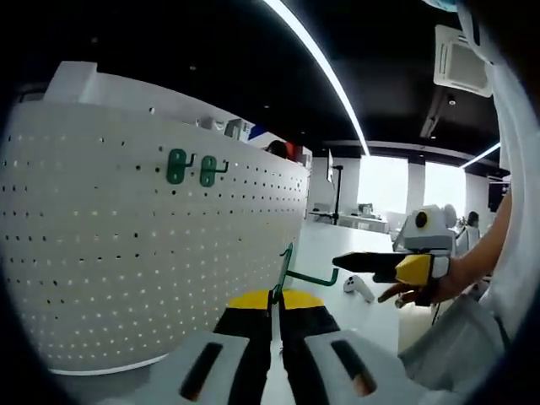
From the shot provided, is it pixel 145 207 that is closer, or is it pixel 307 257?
pixel 145 207

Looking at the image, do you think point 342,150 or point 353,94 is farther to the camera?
point 342,150

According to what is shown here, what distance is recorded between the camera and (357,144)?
4.651 metres

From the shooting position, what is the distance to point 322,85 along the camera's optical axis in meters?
2.440

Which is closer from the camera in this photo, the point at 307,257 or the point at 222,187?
the point at 222,187

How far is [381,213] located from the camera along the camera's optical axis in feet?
15.138

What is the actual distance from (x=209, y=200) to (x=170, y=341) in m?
0.251

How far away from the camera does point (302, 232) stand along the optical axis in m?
1.423

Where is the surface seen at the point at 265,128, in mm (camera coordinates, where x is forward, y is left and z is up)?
(3962, 167, 1836)

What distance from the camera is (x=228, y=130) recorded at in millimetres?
2652

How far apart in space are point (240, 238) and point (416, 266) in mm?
271

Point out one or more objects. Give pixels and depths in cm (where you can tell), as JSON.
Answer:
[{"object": "green wire hook", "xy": [291, 273]}, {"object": "white perforated mounting plate", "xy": [126, 253], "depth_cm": 15.1}, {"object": "white table", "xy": [341, 247], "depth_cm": 105.6}]

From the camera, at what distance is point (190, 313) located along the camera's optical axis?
9.10 inches

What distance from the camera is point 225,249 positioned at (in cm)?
28.5

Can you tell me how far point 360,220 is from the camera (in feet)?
10.306

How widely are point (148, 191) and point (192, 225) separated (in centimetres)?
8.0

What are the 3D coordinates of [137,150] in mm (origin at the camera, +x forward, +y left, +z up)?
(151, 151, 62)

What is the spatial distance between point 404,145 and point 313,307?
552.1 centimetres
